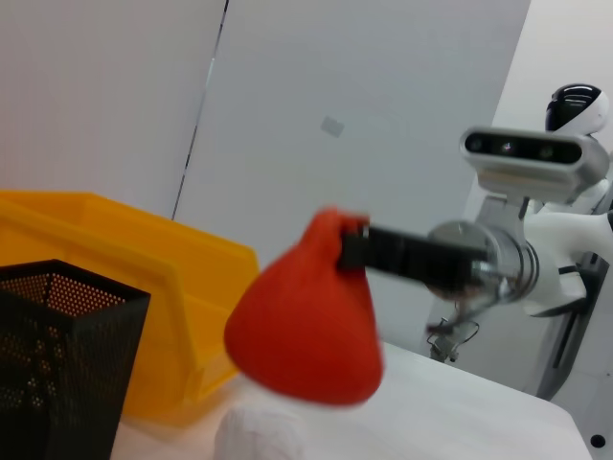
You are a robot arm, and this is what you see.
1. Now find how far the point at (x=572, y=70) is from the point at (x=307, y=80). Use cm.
approximately 176.9 cm
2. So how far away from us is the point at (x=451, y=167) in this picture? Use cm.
approximately 78.4 cm
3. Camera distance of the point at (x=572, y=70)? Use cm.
approximately 220.9 cm
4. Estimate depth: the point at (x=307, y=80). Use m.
approximately 0.811 m
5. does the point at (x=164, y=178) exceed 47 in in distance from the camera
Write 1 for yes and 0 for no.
0
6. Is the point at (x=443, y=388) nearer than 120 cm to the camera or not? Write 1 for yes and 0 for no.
1
